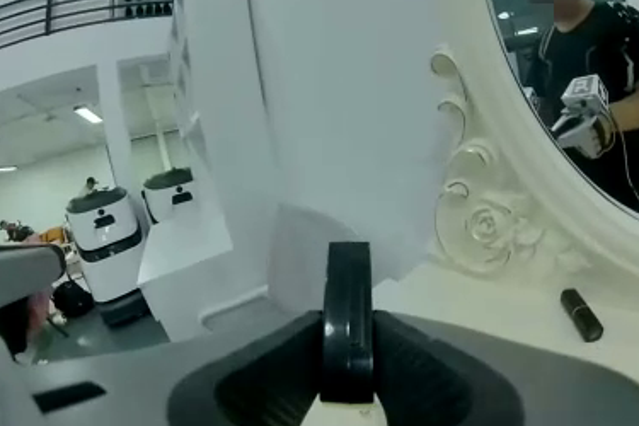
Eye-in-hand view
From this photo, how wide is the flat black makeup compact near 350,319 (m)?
Around 0.020 m, I'd say.
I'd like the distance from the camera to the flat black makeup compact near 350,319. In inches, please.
It's 3.7 in away.
